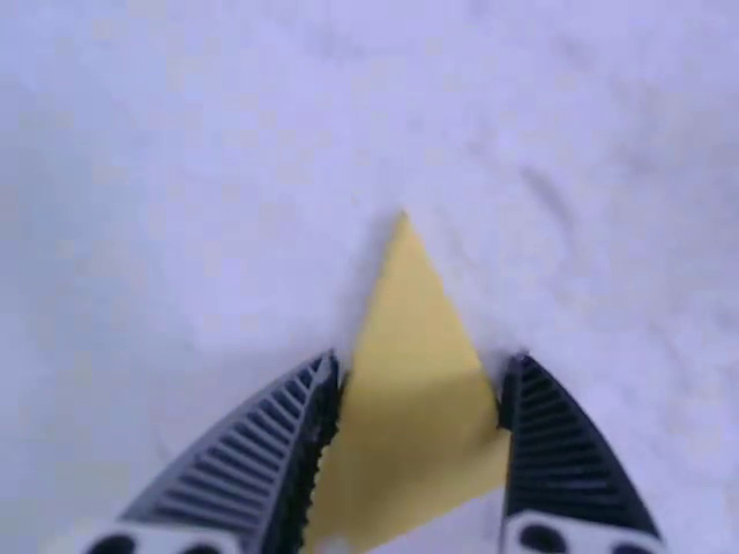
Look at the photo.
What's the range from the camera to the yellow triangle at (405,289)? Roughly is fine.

4 inches

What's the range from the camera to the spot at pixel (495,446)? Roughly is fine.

5 inches

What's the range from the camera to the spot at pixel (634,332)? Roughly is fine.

5 inches

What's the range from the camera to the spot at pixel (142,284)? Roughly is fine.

5 inches

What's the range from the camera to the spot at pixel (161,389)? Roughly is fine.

5 inches

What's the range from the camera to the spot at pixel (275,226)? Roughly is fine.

5 inches

